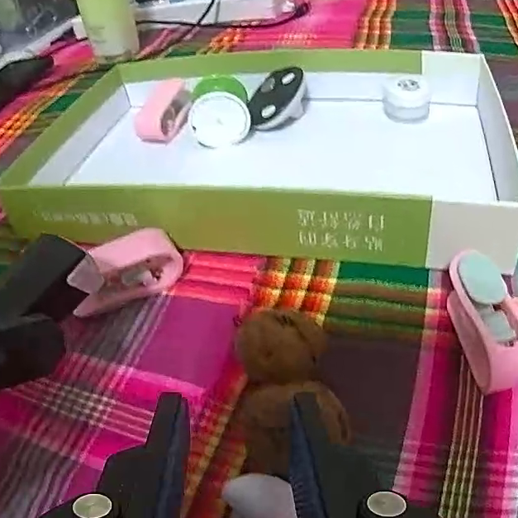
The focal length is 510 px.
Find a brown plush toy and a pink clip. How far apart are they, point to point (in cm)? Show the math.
Brown plush toy: pixel (278, 347), depth ≈ 15.3 cm
Pink clip: pixel (136, 265), depth ≈ 19.8 cm
Difference in the image plane ≈ 5.8 cm
Depth difference = 19.8 − 15.3 = 4.5 cm
Distance = √(difference in the image plane² + depth difference²) = √(5.8² + 4.5²) = 7.3 cm
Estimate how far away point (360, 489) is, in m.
0.08
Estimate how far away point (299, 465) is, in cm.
10.1
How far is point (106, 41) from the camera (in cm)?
42.6
